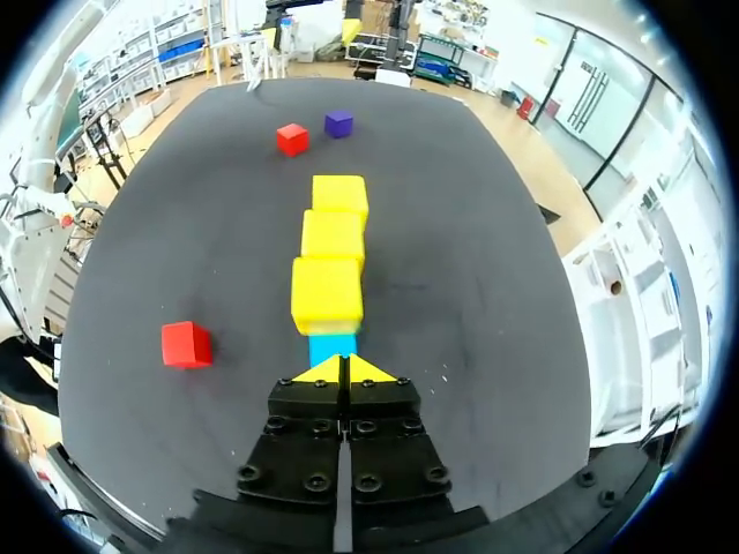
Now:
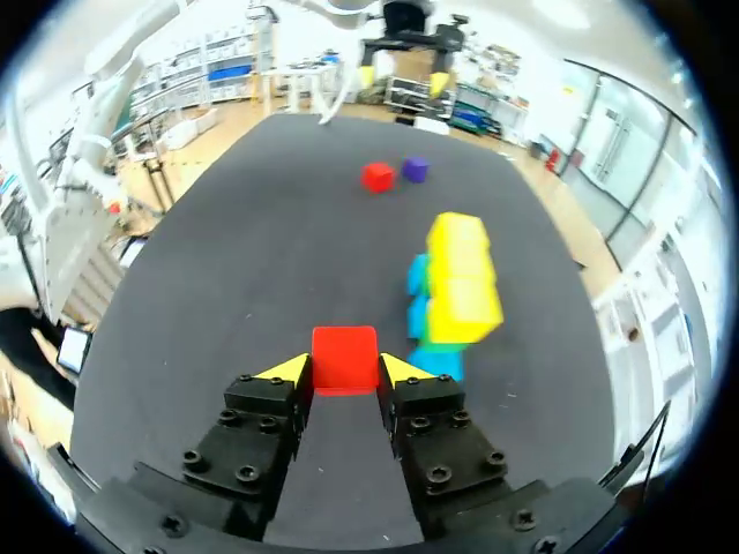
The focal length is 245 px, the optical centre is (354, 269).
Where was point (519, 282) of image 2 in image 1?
[457, 240]
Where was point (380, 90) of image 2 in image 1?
[338, 47]
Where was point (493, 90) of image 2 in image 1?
[459, 40]
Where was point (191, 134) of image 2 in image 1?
[147, 119]
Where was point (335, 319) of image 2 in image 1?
[235, 302]
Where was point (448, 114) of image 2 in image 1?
[411, 65]
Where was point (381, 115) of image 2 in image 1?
[341, 71]
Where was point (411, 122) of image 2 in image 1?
[372, 76]
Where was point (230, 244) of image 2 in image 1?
[150, 239]
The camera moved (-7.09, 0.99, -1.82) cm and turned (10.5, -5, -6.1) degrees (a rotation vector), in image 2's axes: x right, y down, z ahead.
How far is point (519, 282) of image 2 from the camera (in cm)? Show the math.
Match in image 1: (457, 240)
Lens distortion: too large to triangulate
Depth by eye ≈ 24.7 cm
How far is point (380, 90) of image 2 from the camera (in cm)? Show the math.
Match in image 1: (338, 47)
Lens distortion: too large to triangulate
Depth by eye ≈ 316.9 cm
